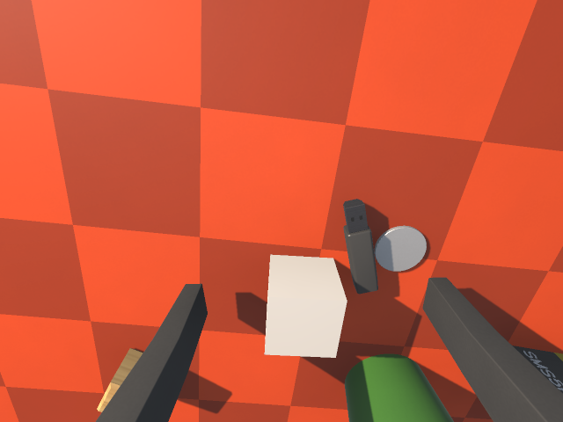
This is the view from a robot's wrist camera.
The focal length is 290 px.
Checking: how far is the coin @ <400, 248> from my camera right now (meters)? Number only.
0.133
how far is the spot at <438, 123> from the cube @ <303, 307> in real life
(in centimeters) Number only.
8.9
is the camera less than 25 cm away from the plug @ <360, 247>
Yes.
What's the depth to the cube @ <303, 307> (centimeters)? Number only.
11.0
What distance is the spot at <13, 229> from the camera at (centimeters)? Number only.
13.0
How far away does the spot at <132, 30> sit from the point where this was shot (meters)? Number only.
0.100
